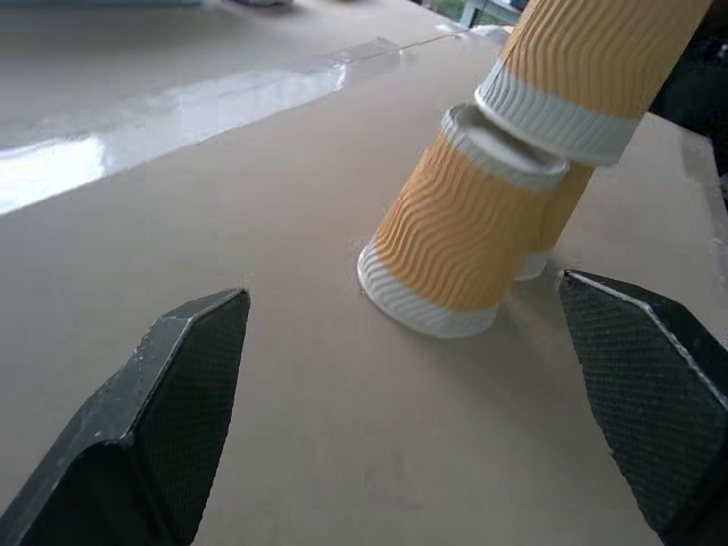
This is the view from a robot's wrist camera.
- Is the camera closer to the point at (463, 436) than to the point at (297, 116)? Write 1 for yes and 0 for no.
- 1
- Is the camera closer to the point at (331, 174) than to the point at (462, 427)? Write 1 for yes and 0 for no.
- 0
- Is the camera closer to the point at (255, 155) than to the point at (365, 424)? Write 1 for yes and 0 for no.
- 0
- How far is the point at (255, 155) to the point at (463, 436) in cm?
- 19.4 cm.
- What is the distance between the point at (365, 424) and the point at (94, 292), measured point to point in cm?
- 11.3 cm.
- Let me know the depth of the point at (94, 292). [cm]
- 16.8 cm.
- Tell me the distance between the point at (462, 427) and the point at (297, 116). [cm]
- 24.4 cm.
